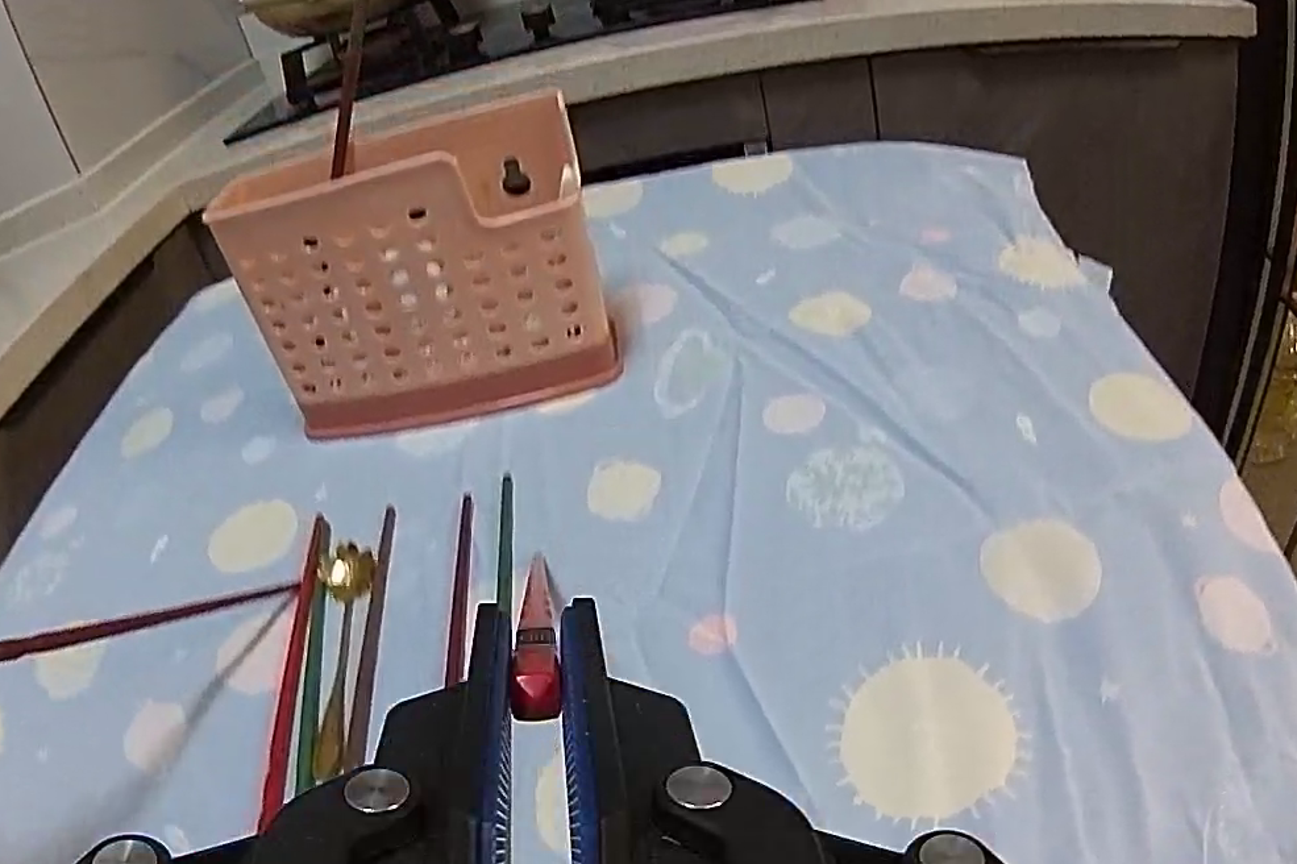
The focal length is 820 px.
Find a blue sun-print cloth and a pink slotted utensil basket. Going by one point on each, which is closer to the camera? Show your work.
Blue sun-print cloth: at (888, 498), depth ≈ 31.3 cm
Pink slotted utensil basket: at (412, 290), depth ≈ 39.2 cm
Depths: 31.3 < 39.2
Closer to the camera: blue sun-print cloth
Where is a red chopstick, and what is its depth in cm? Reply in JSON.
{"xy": [317, 540], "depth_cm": 38.5}
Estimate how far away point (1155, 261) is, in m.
0.810
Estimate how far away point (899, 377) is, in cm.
36.8
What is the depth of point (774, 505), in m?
0.328
